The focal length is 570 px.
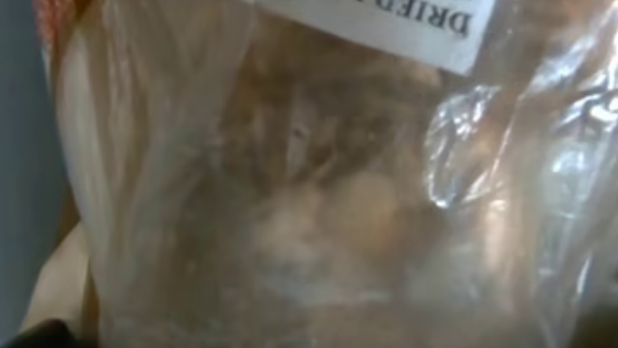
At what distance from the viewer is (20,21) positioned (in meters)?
0.094

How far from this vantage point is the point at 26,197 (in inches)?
3.93

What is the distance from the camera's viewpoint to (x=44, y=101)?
9.6 cm

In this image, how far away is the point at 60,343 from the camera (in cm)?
8.6

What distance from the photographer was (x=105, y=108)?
0.247 ft

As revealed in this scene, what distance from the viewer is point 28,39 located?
3.70 inches

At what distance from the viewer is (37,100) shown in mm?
96

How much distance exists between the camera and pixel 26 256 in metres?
0.102

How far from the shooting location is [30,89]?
0.315 ft
